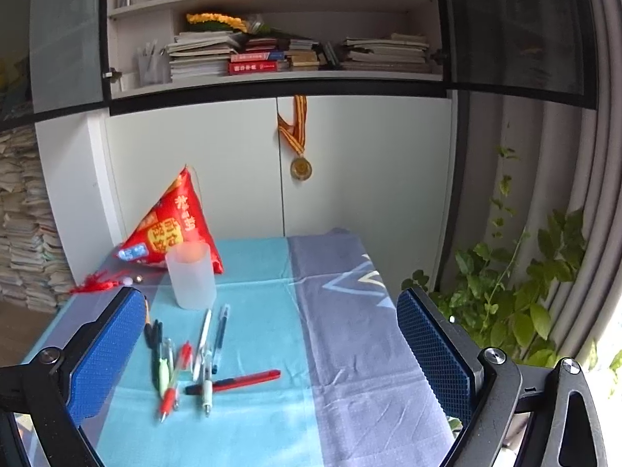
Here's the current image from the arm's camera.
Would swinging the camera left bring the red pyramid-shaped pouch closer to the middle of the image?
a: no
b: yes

b

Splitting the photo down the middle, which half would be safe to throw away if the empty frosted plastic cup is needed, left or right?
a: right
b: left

a

